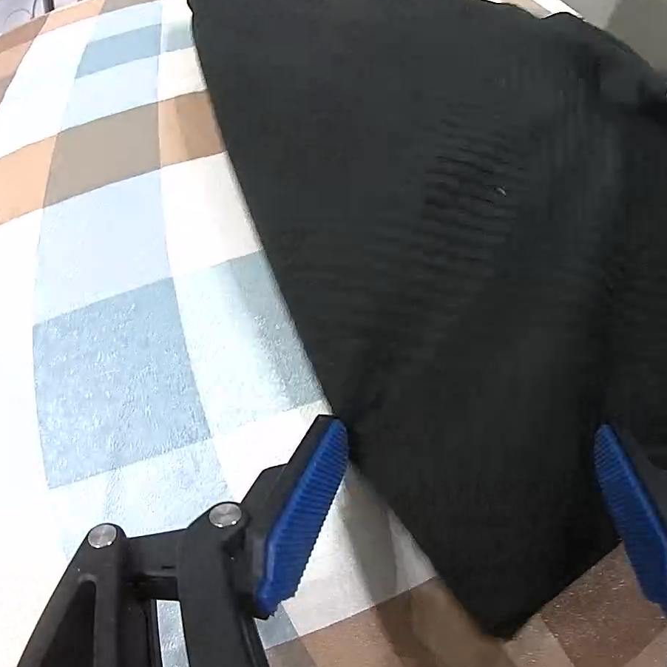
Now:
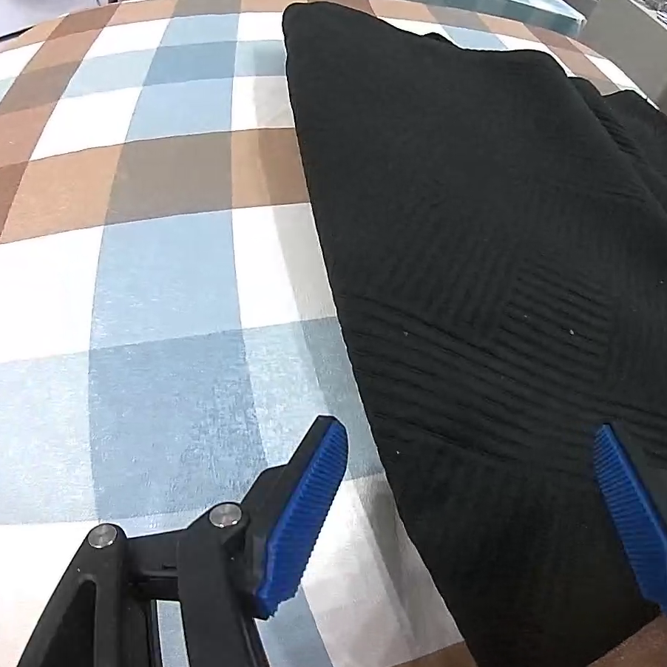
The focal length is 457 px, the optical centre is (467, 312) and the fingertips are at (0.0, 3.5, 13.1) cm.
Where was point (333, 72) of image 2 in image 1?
[243, 26]
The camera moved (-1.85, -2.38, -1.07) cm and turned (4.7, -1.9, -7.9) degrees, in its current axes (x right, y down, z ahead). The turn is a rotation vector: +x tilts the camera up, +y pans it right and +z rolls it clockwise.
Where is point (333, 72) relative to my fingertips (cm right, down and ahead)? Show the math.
In image 1: (243, 26)
Lens distortion: too large to triangulate
Depth ≈ 23.8 cm
Right of the camera ≈ -8.1 cm
Down from the camera ≈ -14.4 cm
From the fingertips = (right, down, depth) - fingertips = (-8.1, -14.4, 23.8) - (0.0, 3.5, 13.1) = (-8.1, -17.9, 10.7) cm
Between the fingers? no
